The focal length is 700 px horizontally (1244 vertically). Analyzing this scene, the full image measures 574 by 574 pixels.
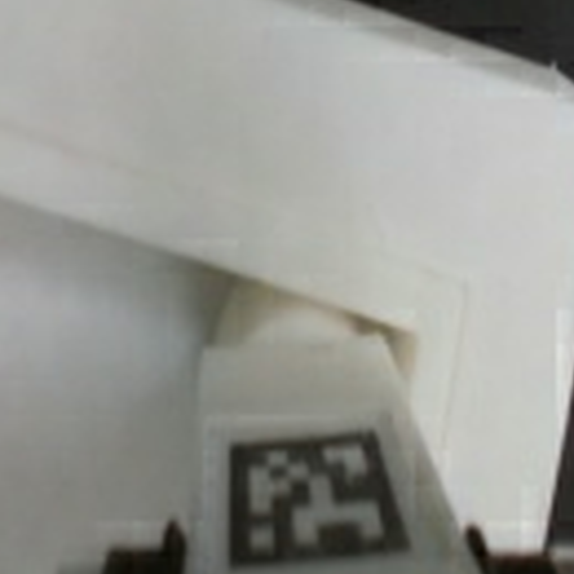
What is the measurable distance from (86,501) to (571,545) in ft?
0.354

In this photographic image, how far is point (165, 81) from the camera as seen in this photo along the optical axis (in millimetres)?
111

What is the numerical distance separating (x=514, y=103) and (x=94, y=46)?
0.067 meters

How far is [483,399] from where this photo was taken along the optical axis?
12.1cm

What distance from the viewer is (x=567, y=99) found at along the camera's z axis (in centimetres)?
11.3

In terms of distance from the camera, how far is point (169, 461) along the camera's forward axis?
15.3cm

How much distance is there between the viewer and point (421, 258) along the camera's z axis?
117 mm

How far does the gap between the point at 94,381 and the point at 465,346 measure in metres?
0.078

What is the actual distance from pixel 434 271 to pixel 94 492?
81mm

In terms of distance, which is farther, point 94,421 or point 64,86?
point 94,421

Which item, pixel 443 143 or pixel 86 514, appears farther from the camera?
pixel 86 514

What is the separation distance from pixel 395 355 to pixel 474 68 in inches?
1.19

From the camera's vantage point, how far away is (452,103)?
0.368 ft

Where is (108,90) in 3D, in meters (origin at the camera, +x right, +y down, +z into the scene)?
(-0.029, -0.018, 0.111)

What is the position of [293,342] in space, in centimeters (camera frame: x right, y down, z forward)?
(0.1, 0.5, 12.2)

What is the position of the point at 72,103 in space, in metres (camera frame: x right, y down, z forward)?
(-0.034, -0.017, 0.111)

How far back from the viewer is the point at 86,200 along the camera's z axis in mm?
114

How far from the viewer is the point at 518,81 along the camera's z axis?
0.113 meters

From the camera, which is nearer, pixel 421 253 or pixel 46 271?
pixel 421 253

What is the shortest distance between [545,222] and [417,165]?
2.2 centimetres

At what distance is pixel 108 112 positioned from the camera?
111 millimetres
